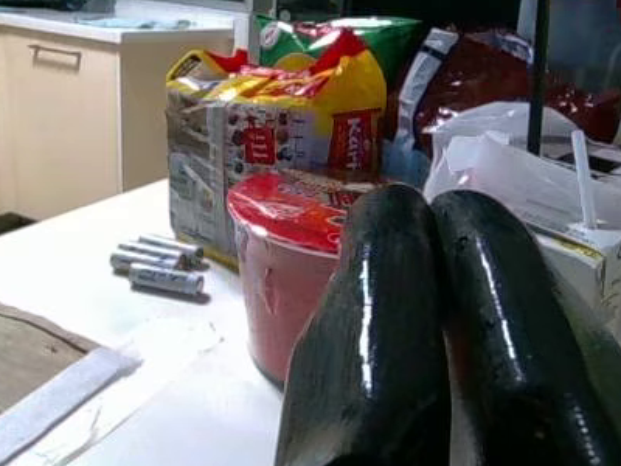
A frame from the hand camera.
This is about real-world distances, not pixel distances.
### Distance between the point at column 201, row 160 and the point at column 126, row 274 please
0.087m

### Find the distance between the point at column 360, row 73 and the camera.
0.398m

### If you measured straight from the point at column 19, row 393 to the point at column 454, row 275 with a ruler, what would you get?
0.281m

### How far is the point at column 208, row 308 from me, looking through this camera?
0.388m

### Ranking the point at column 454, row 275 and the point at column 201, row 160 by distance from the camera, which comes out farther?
The point at column 201, row 160

